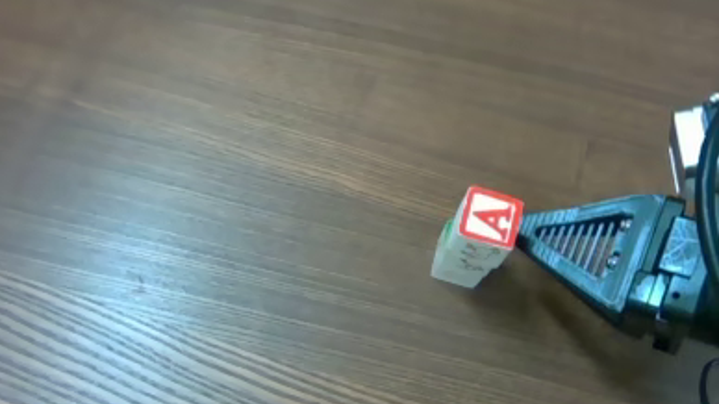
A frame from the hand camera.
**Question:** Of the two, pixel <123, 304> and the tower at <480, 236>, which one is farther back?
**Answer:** pixel <123, 304>

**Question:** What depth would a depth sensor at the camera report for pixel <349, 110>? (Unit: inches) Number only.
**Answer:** 17.4

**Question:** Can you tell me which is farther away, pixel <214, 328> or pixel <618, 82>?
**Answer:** pixel <618, 82>

